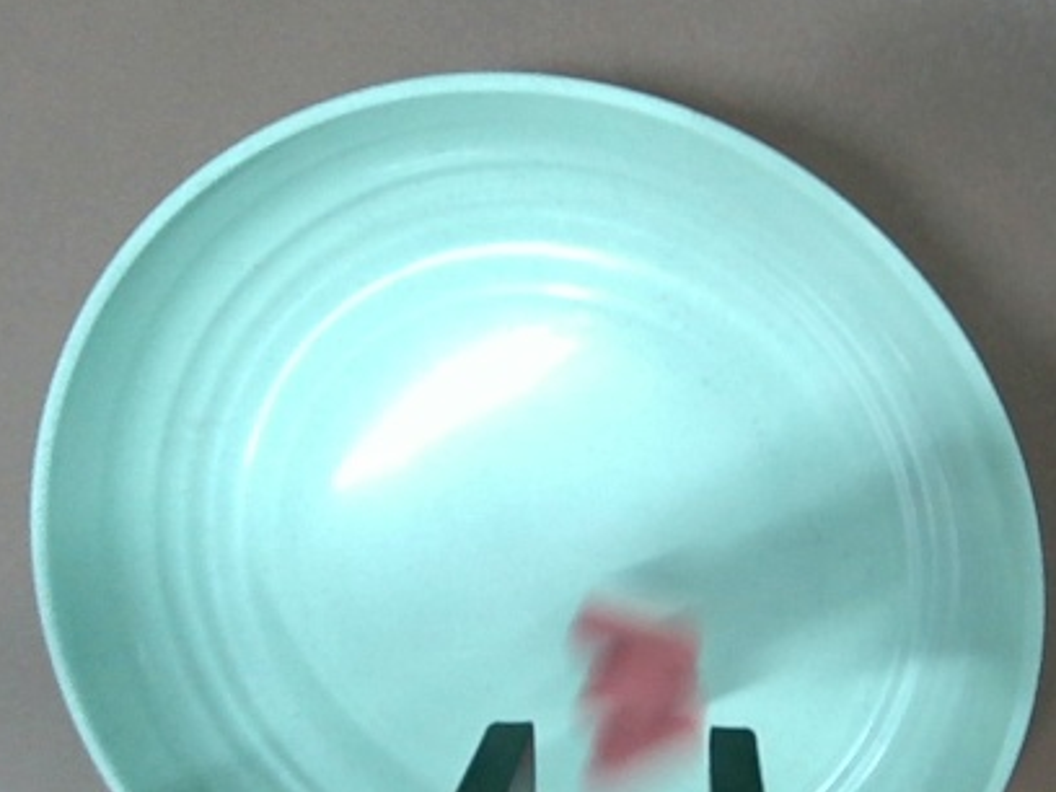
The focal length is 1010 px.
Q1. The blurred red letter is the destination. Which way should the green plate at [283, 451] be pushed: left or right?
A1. right

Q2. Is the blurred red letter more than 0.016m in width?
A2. Yes

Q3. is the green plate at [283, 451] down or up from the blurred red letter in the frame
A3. up

